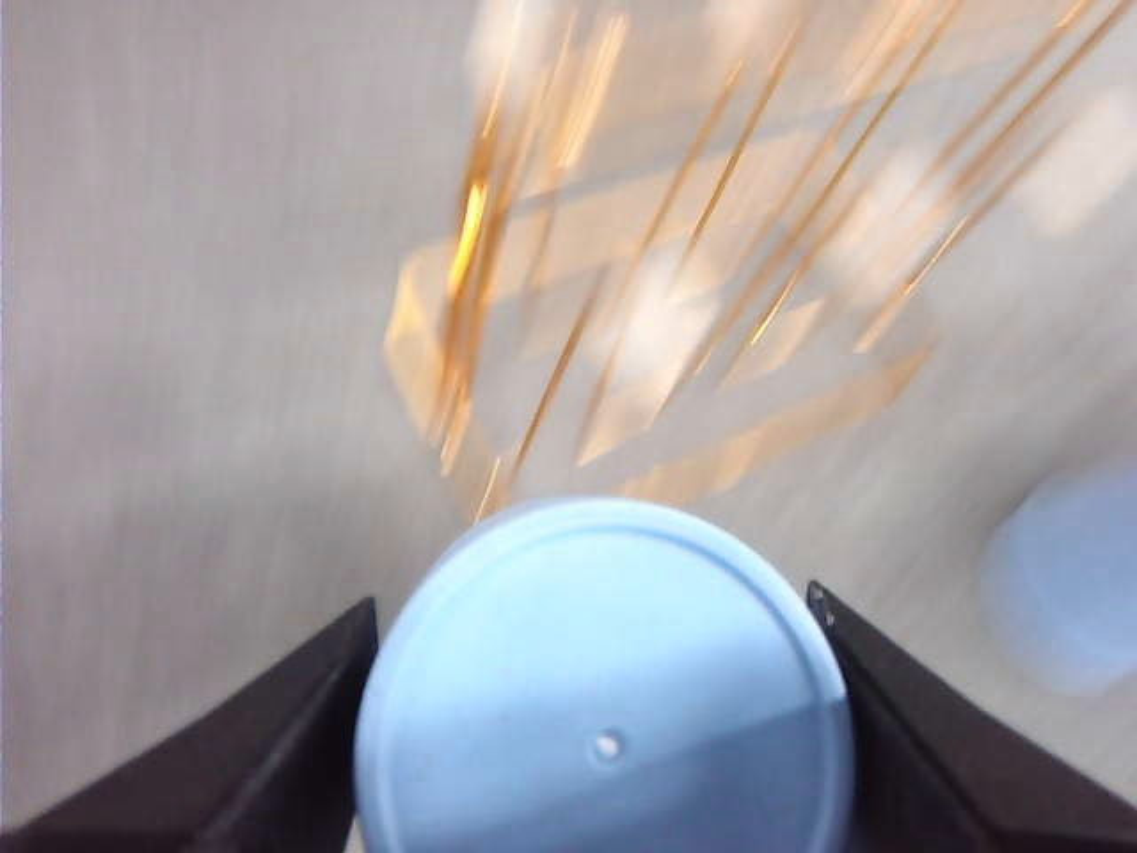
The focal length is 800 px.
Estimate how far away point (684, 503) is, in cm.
37.3
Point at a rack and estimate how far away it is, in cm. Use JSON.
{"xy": [675, 302], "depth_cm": 42.0}
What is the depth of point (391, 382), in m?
0.366
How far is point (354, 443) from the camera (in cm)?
35.0
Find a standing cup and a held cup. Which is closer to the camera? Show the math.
Standing cup: at (1061, 576), depth: about 36.3 cm
Held cup: at (604, 686), depth: about 9.5 cm
Depths: 9.5 < 36.3
Closer: held cup
